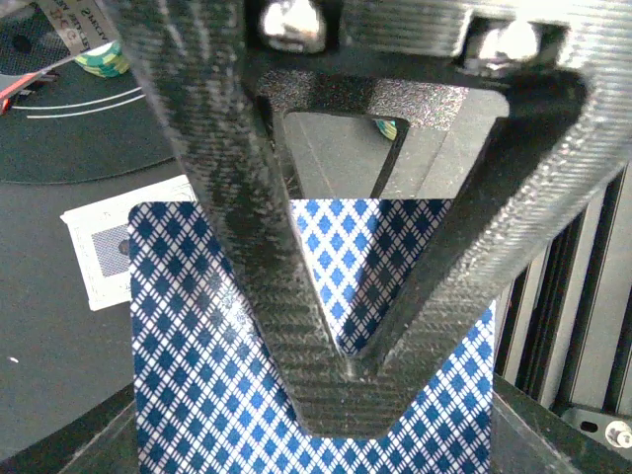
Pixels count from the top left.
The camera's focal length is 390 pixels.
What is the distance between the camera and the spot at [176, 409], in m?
0.062 m
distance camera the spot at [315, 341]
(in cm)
6.0 cm
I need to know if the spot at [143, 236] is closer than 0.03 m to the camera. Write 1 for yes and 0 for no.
0
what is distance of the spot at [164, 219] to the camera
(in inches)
2.4 in
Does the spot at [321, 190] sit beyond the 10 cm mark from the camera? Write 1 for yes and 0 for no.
1
